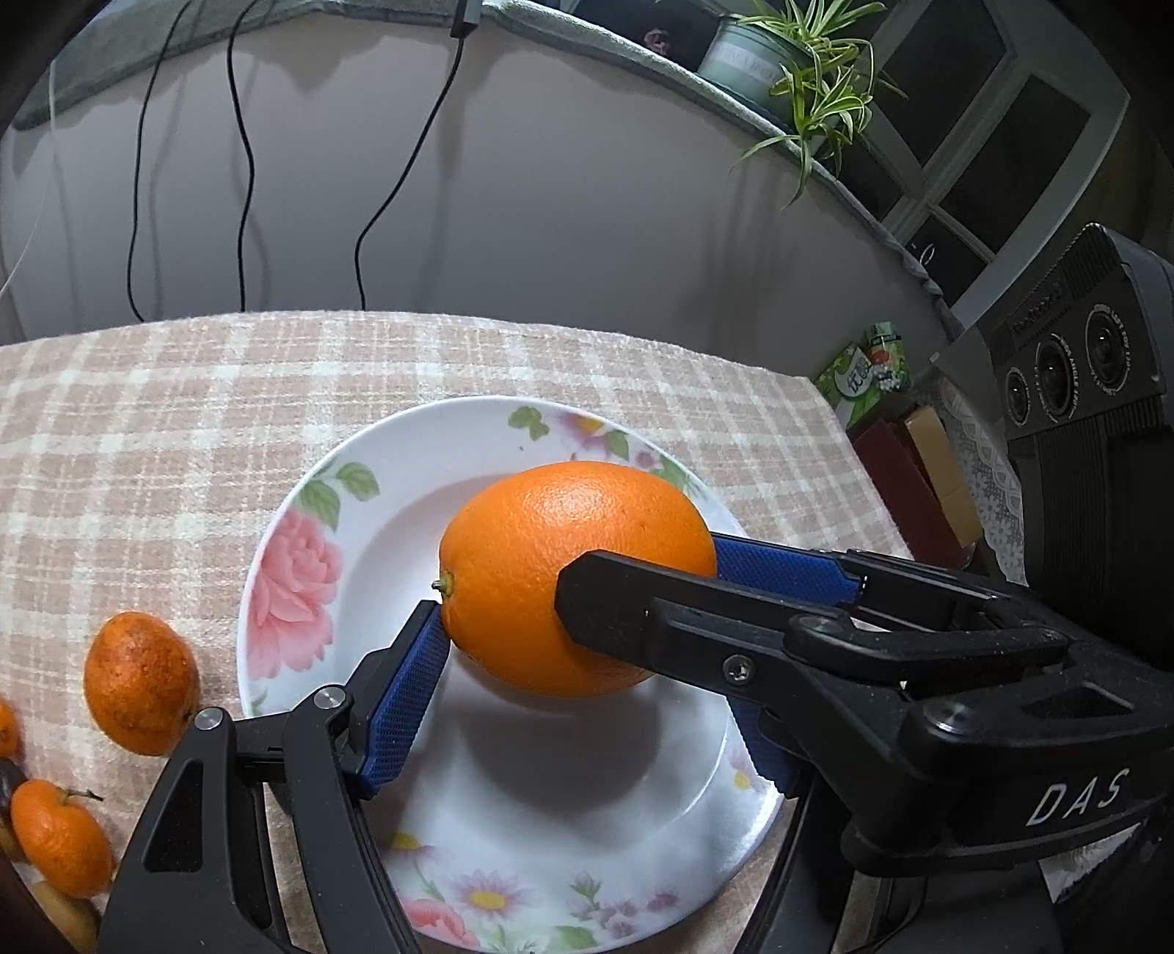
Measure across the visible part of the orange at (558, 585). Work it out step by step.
Physical size ≈ 6.0 cm
Endpoints: (497, 679), (635, 468)
Size in pixels = sqrt((635 - 497)^2 + (679 - 468)^2) = 252 px
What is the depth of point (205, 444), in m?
0.129
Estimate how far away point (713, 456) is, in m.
0.253
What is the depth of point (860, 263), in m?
0.503
